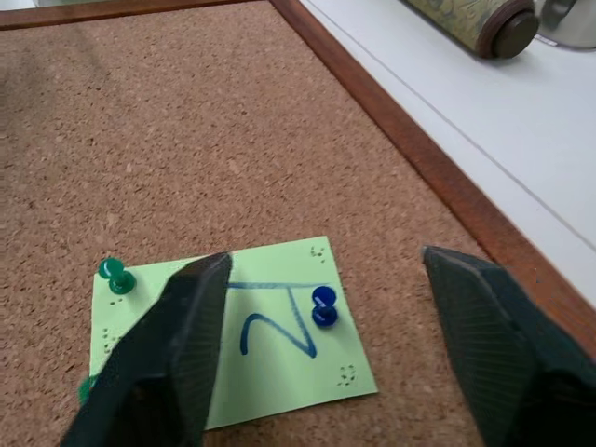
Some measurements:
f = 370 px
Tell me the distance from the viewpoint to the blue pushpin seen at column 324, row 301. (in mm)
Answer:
Approx. 107 millimetres.
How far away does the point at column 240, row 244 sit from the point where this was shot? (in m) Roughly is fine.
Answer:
Approx. 0.12 metres.
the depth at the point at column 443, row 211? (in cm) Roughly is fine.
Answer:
Approx. 14 centimetres.
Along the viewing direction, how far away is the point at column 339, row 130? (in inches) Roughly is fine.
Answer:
Approx. 6 inches.
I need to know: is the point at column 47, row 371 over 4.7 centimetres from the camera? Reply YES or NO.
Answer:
YES.
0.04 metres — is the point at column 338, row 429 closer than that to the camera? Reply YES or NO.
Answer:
NO.
